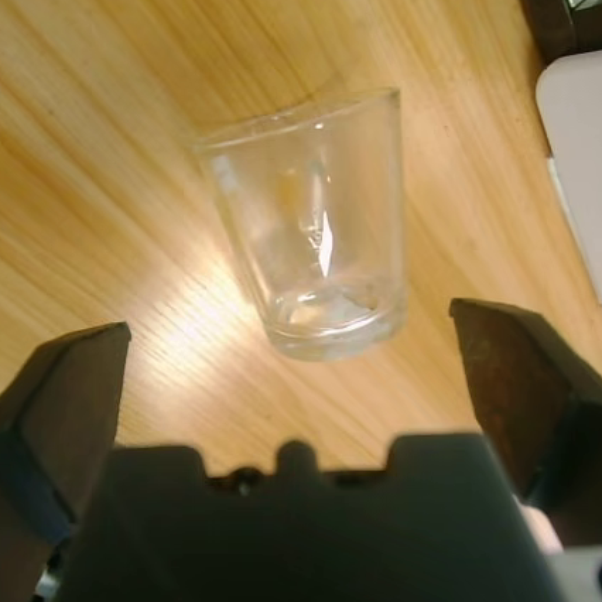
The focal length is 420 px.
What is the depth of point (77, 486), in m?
0.087
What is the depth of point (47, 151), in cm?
16.0
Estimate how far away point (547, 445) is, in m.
0.078
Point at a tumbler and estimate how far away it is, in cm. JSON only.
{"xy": [314, 219], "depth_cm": 20.1}
